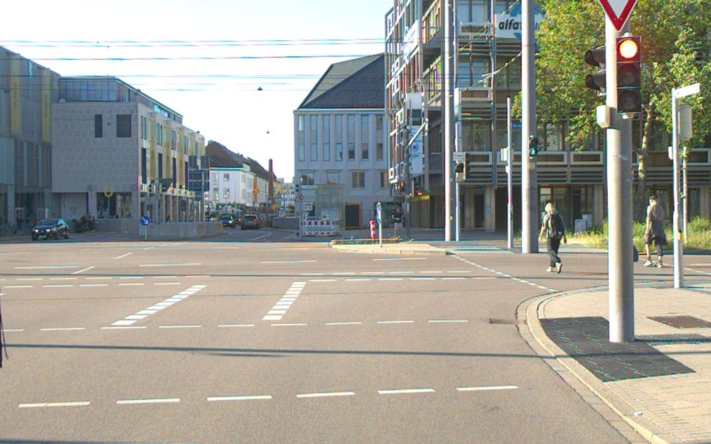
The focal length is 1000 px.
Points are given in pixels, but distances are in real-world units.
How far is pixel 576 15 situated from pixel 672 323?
45.0m

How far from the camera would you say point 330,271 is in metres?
23.2

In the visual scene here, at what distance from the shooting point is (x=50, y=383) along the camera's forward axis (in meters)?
8.84

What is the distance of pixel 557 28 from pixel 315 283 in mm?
39548

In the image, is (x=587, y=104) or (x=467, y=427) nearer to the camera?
(x=467, y=427)

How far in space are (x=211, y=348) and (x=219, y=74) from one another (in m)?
24.2

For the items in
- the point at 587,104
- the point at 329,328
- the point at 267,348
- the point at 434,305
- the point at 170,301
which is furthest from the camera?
the point at 587,104

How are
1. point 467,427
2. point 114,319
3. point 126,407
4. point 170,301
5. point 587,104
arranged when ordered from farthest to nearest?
point 587,104 → point 170,301 → point 114,319 → point 126,407 → point 467,427

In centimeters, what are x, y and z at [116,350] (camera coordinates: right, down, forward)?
(-249, 127, 1064)

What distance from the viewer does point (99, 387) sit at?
8.48m

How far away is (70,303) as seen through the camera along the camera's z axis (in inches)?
634

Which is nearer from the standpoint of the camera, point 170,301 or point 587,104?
point 170,301

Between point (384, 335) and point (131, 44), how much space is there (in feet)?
79.1

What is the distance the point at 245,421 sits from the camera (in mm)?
7129

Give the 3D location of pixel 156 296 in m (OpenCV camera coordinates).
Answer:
(-3.40, 1.22, 17.39)

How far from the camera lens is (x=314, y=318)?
13.6 m

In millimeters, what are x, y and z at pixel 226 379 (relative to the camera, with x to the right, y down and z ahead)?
(-1139, 1325, 8950)

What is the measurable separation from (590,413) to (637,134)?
225 ft

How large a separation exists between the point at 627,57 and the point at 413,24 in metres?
17.6

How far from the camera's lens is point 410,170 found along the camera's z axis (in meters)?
66.7

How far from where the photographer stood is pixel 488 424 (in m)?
7.10

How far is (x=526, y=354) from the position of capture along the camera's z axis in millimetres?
10301

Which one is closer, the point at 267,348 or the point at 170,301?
the point at 267,348
